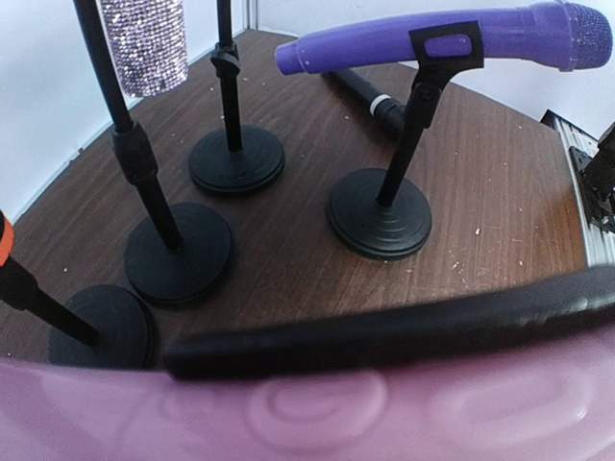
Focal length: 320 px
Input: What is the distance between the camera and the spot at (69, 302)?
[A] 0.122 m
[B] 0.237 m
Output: B
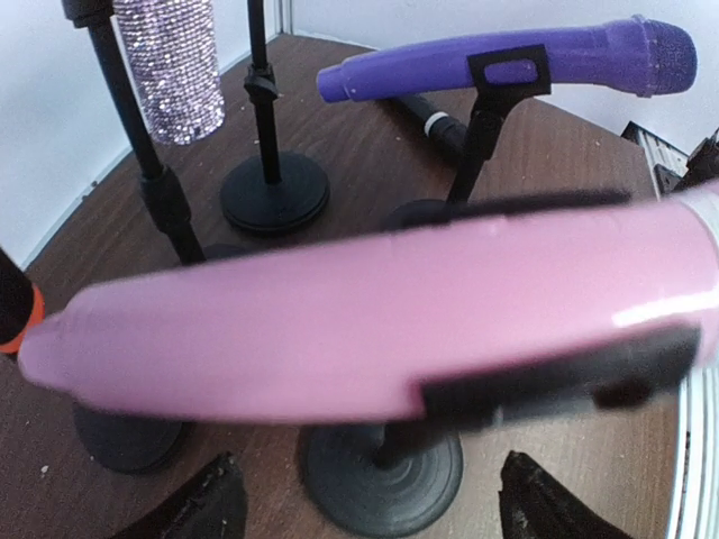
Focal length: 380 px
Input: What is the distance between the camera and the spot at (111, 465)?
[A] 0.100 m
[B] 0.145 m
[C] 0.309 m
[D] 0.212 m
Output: D
